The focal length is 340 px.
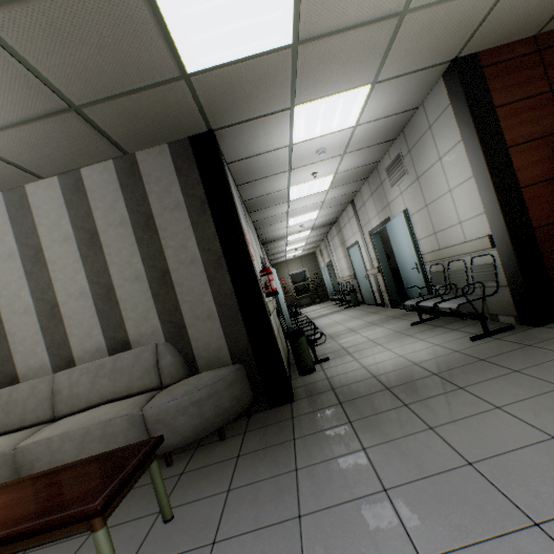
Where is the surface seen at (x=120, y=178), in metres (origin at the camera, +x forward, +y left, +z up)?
(4.02, 1.83, 1.14)

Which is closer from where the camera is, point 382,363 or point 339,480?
point 339,480

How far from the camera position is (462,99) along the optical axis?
13.1 ft

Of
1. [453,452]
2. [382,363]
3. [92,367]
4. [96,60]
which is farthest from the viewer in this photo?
[382,363]

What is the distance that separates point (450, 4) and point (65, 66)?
330cm

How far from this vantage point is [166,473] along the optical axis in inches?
116

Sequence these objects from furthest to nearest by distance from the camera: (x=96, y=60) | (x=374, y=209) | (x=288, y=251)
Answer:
1. (x=288, y=251)
2. (x=374, y=209)
3. (x=96, y=60)

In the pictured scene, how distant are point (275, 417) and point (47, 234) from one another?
3.34m

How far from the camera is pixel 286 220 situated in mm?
10160

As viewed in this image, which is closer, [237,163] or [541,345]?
[541,345]

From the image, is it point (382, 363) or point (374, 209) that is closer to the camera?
point (382, 363)

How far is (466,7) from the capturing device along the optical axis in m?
3.17

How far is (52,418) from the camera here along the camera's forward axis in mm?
3657

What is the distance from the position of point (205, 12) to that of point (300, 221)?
8.50 meters

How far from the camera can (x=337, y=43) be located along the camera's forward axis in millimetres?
3155

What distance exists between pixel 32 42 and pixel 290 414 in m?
3.63

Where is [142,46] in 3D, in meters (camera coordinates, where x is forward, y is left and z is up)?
(2.59, 1.00, 1.71)

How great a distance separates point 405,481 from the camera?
1.85m

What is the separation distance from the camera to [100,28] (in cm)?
236

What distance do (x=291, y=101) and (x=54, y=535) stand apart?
4155mm

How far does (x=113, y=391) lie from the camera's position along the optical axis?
3.66 meters

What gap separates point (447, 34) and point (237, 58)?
88.0 inches

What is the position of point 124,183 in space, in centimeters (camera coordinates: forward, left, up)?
(401, 178, 109)
